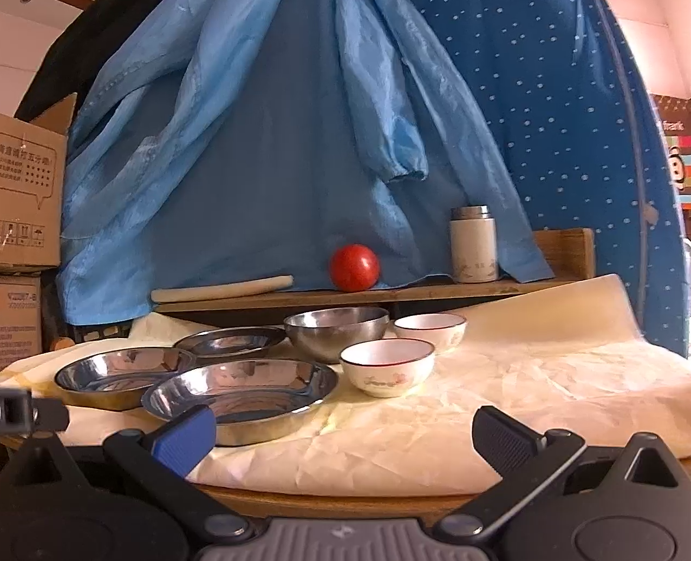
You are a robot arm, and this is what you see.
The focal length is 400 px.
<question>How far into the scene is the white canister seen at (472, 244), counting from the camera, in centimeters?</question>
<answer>Approx. 55.1 cm</answer>
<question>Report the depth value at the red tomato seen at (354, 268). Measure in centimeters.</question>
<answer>Approx. 56.6 cm</answer>
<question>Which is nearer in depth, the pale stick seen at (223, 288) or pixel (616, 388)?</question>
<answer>Pixel (616, 388)</answer>
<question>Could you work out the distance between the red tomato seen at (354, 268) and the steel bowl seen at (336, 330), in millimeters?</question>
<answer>Approx. 151 mm</answer>
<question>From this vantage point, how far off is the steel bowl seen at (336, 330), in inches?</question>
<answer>Approx. 17.2 in</answer>
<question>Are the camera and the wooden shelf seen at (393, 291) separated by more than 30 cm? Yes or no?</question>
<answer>Yes</answer>
